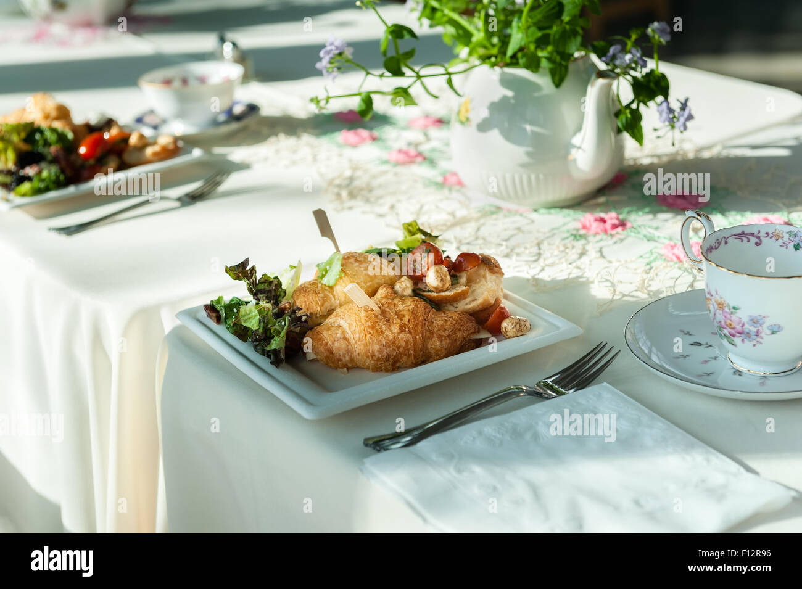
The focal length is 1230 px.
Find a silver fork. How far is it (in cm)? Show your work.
Location: (540, 390)
Edges: (369, 447), (617, 353)
Apparent size = √((617 - 369)² + (447 - 353)²) = 265 px
Actual size ≈ 16.9 cm
Distance from the camera = focal length · actual size / apparent size = 1230 · 16.9 / 265 = 78.4 cm
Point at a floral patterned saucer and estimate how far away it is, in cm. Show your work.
Location: (216, 129)
Edges: (141, 129), (258, 111)
Apparent size = √((258 - 141)² + (129 - 111)²) = 118 px
Actual size ≈ 13.1 cm
Distance from the camera = focal length · actual size / apparent size = 1230 · 13.1 / 118 = 136.6 cm
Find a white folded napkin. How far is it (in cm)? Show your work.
Location: (574, 473)
Edges: (363, 467), (796, 493)
Apparent size = √((796 - 363)² + (493 - 467)²) = 434 px
Actual size ≈ 24.9 cm
Distance from the camera = focal length · actual size / apparent size = 1230 · 24.9 / 434 = 70.6 cm
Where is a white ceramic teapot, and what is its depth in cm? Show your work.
Location: (537, 134)
Edges: (451, 137), (620, 134)
Apparent size = √((620 - 451)² + (137 - 134)²) = 169 px
Actual size ≈ 14.8 cm
Distance from the camera = focal length · actual size / apparent size = 1230 · 14.8 / 169 = 107.7 cm
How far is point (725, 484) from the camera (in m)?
0.697
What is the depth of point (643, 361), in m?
0.797
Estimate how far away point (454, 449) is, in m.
0.728
